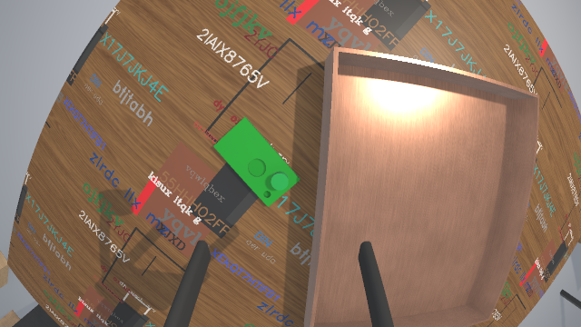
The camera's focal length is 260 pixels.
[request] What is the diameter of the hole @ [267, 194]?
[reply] about 0.8 cm
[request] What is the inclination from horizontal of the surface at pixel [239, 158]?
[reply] about 0°
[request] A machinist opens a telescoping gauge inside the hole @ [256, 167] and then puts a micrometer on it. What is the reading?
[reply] about 2.1 cm
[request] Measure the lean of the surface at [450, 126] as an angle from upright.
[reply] about 90°
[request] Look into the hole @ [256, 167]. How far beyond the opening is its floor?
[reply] about 0.4 cm
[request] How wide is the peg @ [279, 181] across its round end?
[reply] about 1.9 cm
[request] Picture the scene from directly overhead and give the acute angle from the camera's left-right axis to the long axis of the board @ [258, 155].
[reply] about 49°
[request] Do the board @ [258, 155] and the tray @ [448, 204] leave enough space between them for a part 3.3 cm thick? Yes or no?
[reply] no
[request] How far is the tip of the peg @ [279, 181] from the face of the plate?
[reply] about 1.2 cm
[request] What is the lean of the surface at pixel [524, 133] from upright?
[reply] about 0°
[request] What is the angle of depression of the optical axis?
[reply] about 82°
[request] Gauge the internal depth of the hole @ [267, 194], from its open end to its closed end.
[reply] about 0.7 cm
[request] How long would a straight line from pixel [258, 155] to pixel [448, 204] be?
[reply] about 26.1 cm
